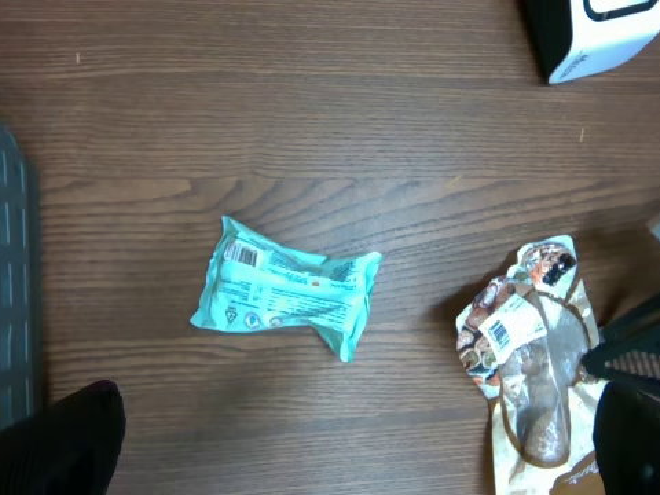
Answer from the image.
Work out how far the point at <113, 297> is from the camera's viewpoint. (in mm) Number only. 344
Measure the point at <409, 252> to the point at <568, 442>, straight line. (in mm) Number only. 213
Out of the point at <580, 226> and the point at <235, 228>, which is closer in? point at <235, 228>
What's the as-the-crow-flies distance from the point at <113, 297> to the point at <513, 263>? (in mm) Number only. 326
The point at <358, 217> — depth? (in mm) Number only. 368
